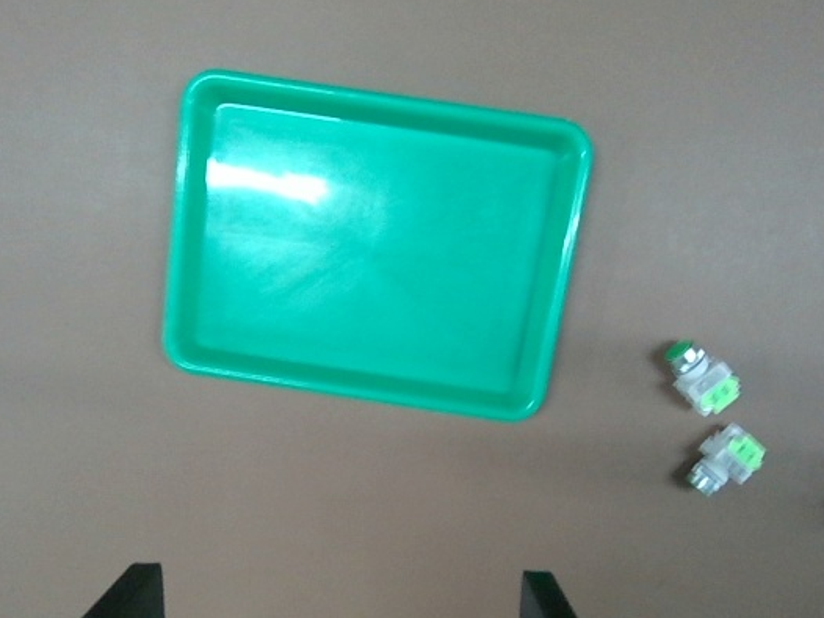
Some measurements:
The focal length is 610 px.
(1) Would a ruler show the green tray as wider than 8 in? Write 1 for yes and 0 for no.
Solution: 1
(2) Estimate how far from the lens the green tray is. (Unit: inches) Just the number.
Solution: 20.8
